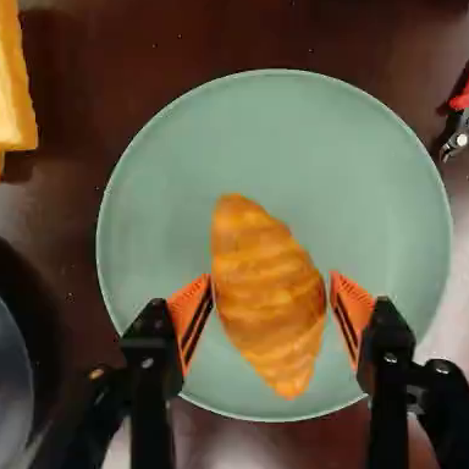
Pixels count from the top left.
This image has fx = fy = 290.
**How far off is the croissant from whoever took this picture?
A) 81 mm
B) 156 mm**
B

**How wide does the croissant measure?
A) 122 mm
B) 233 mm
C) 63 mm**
C

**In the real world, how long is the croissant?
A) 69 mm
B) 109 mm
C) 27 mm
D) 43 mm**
B

